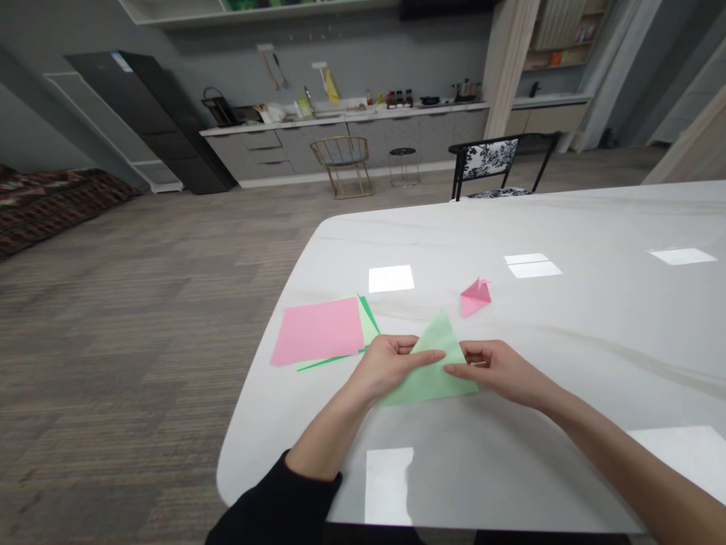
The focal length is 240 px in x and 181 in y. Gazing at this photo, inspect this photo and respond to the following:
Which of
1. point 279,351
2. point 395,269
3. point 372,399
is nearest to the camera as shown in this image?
point 372,399

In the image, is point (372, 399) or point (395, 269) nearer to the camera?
point (372, 399)

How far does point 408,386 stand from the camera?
29.7 cm

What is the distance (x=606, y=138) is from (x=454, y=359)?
500.9 centimetres

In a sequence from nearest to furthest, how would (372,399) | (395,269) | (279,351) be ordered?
(372,399) < (279,351) < (395,269)

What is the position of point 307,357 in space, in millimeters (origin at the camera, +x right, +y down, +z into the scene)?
(-88, 188, 411)

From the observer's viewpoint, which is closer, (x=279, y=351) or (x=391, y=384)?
(x=391, y=384)

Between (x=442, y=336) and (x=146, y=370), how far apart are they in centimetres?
167.2

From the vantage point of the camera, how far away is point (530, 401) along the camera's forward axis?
0.709 feet

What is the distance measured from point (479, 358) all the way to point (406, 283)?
0.825 ft

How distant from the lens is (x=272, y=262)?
1863 millimetres

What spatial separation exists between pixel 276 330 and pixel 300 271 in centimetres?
19.3

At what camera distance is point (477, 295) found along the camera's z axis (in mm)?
423

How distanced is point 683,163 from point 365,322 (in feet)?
9.721

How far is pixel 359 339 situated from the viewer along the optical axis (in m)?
0.414

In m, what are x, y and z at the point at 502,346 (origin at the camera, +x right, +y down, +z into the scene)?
(0.167, 0.118, 0.264)

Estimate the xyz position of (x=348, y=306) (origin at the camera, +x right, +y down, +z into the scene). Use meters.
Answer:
(-0.026, 0.090, 0.485)

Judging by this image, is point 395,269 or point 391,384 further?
point 395,269

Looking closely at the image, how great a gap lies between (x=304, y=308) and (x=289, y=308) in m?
0.033

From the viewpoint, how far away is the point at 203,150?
3.125 metres

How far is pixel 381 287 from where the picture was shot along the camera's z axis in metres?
0.512

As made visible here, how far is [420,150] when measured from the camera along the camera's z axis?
2.896 meters

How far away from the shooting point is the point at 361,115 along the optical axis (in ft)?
9.123
